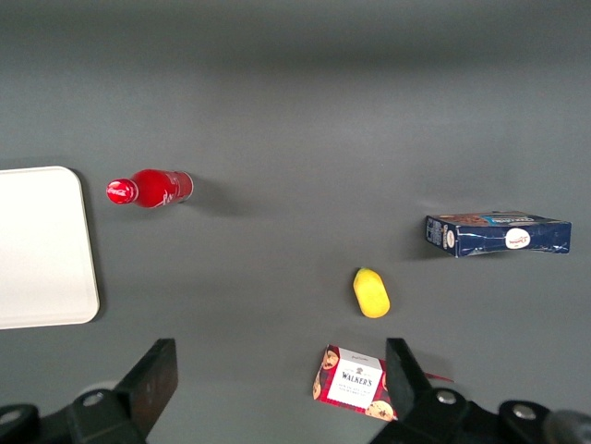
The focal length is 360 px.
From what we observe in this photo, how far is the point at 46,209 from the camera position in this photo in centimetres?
57.6

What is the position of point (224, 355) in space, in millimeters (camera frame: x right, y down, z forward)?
(-128, 228, 608)

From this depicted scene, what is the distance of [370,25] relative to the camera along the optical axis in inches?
21.31

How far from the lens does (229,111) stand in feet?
1.847

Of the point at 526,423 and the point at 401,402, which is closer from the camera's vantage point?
the point at 526,423

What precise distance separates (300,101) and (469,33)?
279 millimetres

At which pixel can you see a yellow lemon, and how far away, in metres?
(371, 292), 0.543 metres

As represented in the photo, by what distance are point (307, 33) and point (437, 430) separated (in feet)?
1.881

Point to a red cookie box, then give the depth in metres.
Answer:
(355, 381), 0.569 metres

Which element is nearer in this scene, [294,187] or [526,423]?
[526,423]

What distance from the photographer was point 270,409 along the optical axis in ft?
2.040

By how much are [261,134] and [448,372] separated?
0.511 meters

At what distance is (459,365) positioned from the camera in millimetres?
608

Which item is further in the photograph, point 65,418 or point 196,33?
point 196,33

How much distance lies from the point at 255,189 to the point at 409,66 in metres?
0.308

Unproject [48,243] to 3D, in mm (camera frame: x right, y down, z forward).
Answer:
(-416, 35, 584)

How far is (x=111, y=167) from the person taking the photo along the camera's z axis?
0.573m

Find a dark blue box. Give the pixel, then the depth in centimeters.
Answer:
(496, 235), 44.4 centimeters

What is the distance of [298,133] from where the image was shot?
0.567m

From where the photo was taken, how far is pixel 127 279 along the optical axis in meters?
0.596
